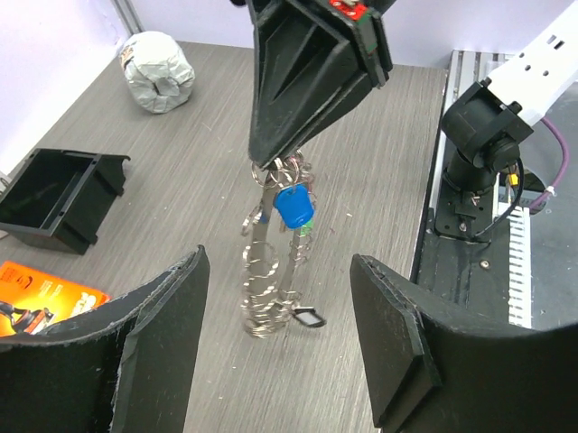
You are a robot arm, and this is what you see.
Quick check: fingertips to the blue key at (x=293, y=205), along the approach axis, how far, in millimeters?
Approximately 60 mm.
